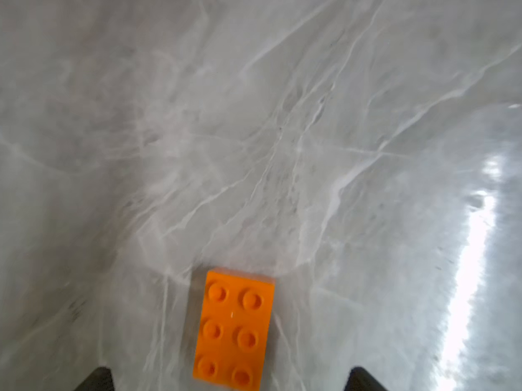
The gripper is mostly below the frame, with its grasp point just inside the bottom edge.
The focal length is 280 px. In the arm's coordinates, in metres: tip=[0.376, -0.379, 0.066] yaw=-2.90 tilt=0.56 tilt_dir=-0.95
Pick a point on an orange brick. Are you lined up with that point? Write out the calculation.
Orange brick: pixel (234, 330)
Going straight down, the gripper lands at: (244, 350)
Error right in the image ≈ -0.004 m
Error up in the image ≈ 0.007 m
Image right, in the arm's axes = (cos(yaw), sin(yaw)) = (cos(-2.90), sin(-2.90)) = (-0.971, -0.239)
Image up, in the arm's axes = (-sin(yaw), cos(yaw)) = (0.239, -0.971)
Move = error right × image right + error up × image up = -0.004 × (-0.971, -0.239) + 0.007 × (0.239, -0.971) = (0.006, -0.006) m
Goal = tip + move = (0.376, -0.379) + (0.006, -0.006) = (0.382, -0.385) m
Length of the move = √(0.006² + (-0.006)²) = 0.008 m
Lined up (within 0.02 m)? 0.008 < 0.02, so yes
